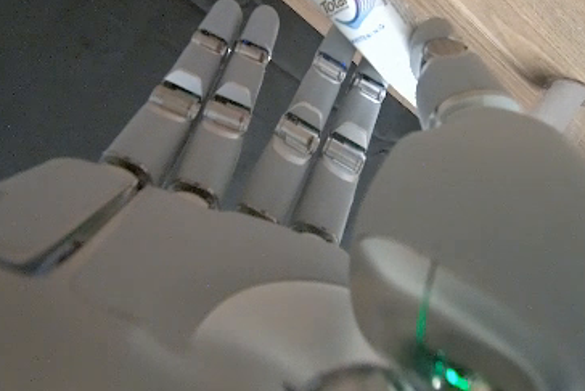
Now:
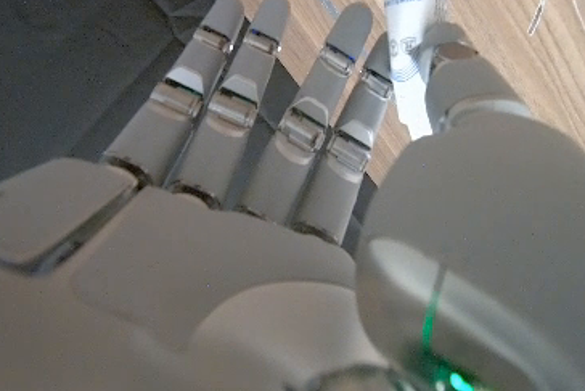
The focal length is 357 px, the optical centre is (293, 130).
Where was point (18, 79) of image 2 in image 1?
[95, 100]
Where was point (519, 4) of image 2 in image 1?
out of view
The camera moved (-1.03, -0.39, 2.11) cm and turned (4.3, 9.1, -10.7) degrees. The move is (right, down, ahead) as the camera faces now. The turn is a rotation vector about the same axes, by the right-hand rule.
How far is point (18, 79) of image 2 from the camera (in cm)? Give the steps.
In image 1: (95, 100)
Lens distortion: small
Without the rotation = (95, 100) rotated by (-4.3, -9.1, 10.7) degrees = (23, 79)
Parallax in x = 23 − 18 = 5 px, too small to triangulate
Depth ≈ 51.5 cm
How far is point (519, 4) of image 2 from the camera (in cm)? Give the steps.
In image 1: out of view, so can't triangulate
Depth ≈ 20.6 cm
